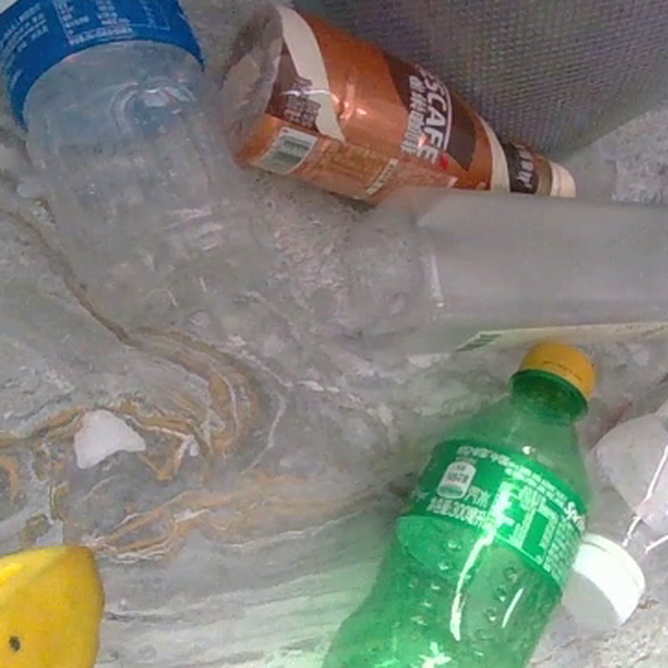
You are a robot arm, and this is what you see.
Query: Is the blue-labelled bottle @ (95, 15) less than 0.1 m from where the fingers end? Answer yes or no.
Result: no
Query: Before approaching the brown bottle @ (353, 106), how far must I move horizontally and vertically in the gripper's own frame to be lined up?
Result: 0.019 m to the left and 0.027 m up
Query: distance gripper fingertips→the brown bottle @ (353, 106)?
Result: 0.196 m
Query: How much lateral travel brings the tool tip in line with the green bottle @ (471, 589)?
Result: 0.020 m to the right
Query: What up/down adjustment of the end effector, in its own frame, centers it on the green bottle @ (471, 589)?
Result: 0.101 m down
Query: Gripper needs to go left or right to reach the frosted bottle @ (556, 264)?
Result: right
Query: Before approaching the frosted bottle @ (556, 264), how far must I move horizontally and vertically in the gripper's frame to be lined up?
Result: 0.058 m to the right and 0.034 m down
